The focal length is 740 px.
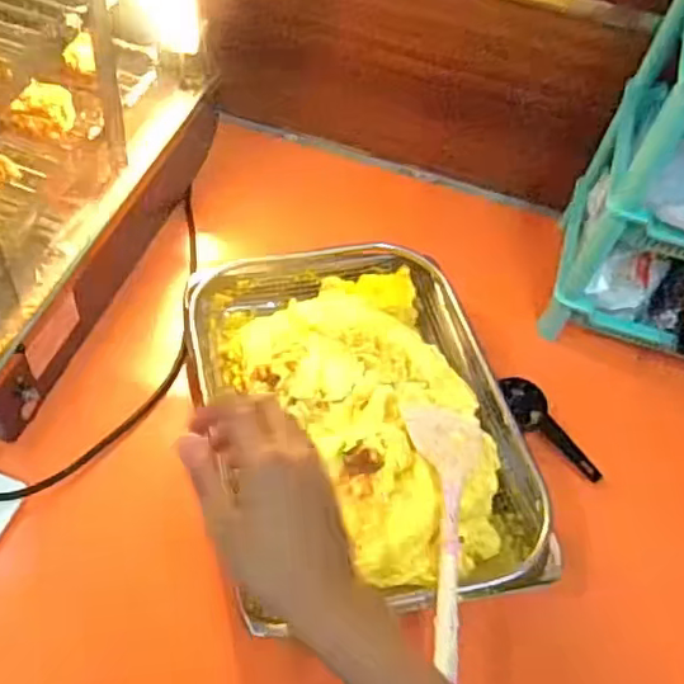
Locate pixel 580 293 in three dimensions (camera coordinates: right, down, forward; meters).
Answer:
(0.242, -0.050, 0.808)

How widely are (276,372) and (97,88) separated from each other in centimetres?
32.4

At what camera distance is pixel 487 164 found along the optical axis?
0.979m

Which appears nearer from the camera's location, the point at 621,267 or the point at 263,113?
the point at 621,267

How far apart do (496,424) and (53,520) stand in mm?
415

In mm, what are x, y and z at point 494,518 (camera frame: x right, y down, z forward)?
(132, 158, 689)

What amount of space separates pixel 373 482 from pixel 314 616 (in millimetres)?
272

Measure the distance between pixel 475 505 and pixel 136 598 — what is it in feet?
1.014

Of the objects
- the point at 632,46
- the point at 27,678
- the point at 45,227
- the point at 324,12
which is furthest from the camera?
the point at 324,12

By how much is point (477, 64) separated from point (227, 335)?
17.73 inches

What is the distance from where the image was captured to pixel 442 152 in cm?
100.2

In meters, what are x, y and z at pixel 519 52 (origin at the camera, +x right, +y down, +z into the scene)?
(0.197, -0.330, 0.879)

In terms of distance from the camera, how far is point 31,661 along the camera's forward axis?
1.965ft

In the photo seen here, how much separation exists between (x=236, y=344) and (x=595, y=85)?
0.480 m

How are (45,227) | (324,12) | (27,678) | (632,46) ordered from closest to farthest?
(27,678) → (45,227) → (632,46) → (324,12)

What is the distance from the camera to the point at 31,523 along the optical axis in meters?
0.646

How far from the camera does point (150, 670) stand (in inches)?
24.41

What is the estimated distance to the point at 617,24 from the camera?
78.9 cm

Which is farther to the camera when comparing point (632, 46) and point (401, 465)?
point (632, 46)

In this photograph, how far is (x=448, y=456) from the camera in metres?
0.655

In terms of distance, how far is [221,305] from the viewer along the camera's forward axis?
77.7 centimetres

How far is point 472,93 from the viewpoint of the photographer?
0.941 metres

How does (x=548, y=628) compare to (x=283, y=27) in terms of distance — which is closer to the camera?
(x=548, y=628)
